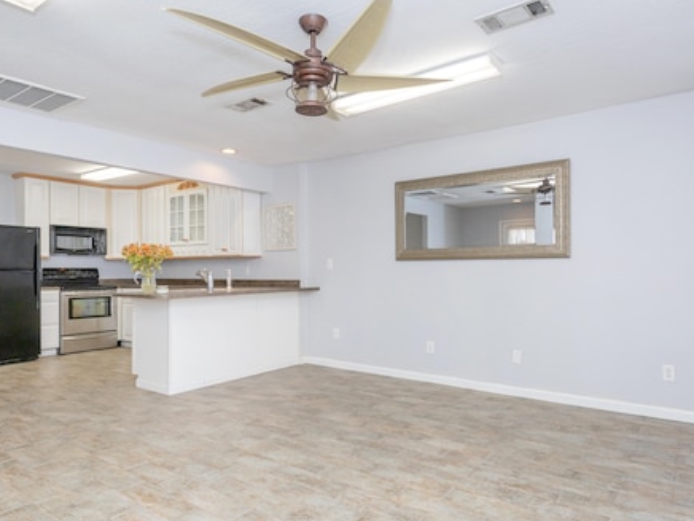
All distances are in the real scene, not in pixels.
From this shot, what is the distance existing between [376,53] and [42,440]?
3.33 metres

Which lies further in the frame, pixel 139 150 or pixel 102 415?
pixel 139 150

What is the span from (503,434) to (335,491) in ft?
4.82

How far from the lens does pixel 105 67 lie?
3.19 meters

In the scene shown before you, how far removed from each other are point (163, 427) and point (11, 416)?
1.29 m

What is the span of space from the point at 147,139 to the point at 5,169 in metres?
3.10

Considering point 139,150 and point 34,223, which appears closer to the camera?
point 139,150

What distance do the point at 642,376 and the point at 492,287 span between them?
55.0 inches

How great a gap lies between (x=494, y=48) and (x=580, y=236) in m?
1.99

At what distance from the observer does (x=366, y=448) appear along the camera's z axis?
320 centimetres

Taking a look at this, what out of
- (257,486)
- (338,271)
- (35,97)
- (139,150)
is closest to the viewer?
(257,486)

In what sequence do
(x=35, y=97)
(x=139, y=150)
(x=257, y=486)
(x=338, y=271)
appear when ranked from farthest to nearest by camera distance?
(x=338, y=271)
(x=139, y=150)
(x=35, y=97)
(x=257, y=486)

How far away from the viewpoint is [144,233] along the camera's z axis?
7.57 metres

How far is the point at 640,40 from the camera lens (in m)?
2.89

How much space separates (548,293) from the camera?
439cm

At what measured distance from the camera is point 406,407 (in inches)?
164

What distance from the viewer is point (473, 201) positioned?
4.83m

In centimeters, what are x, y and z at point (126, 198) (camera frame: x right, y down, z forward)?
(-342, -96, 767)

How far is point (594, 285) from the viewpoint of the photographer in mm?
4168

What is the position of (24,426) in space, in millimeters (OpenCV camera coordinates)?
(-2350, 1206, 3604)

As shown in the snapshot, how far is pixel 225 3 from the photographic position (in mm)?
2468

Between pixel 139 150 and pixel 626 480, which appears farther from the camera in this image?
pixel 139 150

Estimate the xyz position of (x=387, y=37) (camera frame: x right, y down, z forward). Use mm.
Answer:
(231, -1270, 2817)
